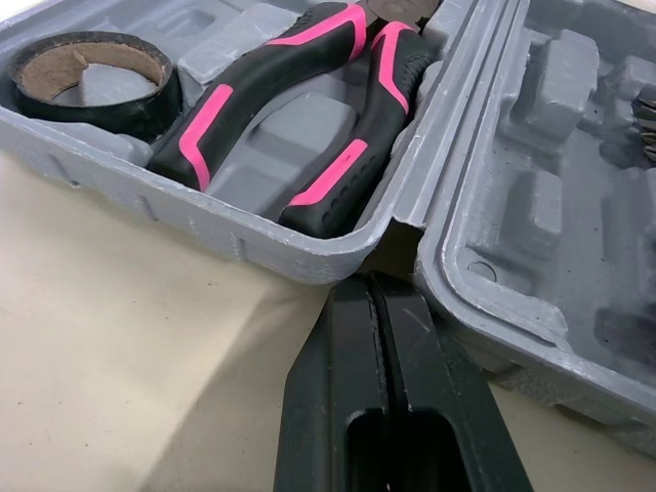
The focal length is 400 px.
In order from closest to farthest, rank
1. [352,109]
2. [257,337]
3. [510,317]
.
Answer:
1. [510,317]
2. [257,337]
3. [352,109]

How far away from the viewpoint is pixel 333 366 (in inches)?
2.39

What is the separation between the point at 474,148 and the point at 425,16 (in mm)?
80

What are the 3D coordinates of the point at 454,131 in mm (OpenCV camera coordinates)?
(32, -30, 105)

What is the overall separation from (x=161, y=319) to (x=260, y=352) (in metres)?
0.026

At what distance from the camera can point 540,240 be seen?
4.29 inches

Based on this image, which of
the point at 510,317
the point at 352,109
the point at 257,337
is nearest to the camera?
the point at 510,317

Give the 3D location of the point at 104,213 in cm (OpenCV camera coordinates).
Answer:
(-6.3, -1.0, 11.1)

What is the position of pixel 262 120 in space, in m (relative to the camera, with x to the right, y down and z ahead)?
(-0.020, -0.038, 0.119)

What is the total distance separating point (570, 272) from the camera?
11.2 cm

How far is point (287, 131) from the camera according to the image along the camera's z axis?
0.391 feet

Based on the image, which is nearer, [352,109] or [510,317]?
[510,317]

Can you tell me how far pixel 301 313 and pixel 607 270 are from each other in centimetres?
8.6

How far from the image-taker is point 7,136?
0.302 feet

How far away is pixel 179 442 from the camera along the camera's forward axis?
0.274 ft

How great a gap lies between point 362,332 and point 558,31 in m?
0.189

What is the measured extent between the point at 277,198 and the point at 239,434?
58 mm

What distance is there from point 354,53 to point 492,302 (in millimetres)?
101

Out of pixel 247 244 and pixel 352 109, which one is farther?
pixel 352 109

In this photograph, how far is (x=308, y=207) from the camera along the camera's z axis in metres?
0.086

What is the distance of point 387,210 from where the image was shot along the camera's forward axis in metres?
0.083

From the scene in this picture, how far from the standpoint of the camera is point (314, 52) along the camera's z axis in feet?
0.406

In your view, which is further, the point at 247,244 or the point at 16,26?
the point at 16,26
